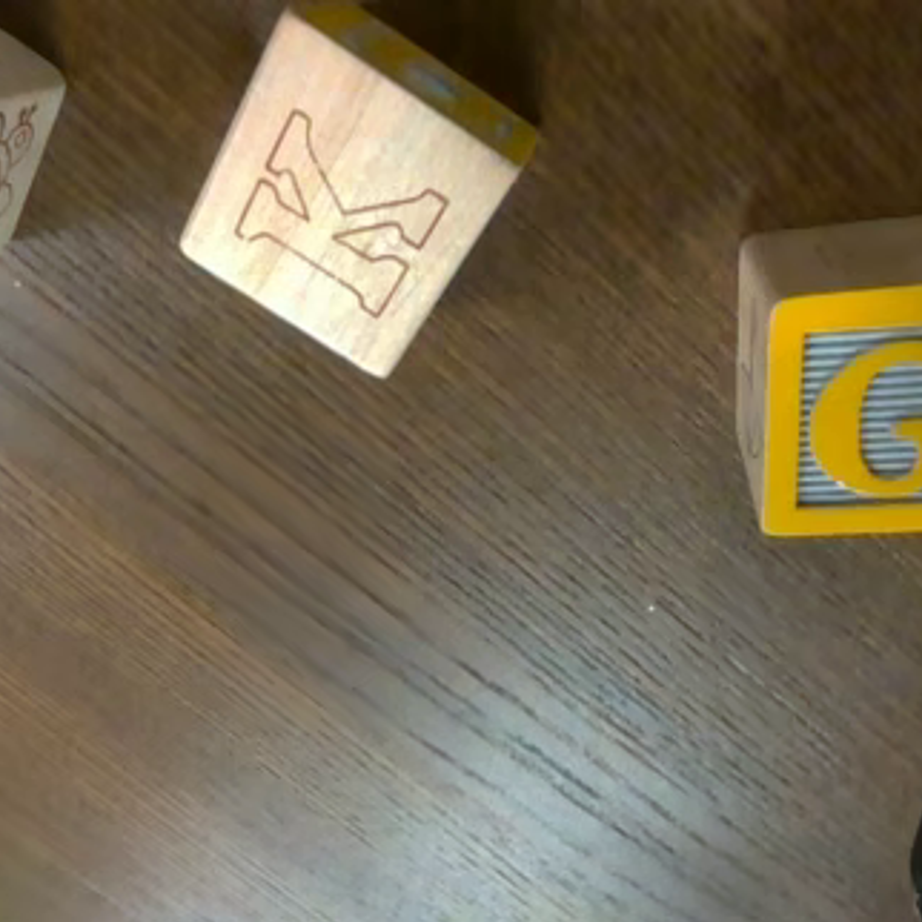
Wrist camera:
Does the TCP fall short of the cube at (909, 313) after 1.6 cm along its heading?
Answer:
Yes.
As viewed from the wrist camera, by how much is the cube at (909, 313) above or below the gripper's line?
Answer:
4.8 cm up in the tool frame.
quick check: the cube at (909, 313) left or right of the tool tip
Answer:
Right.
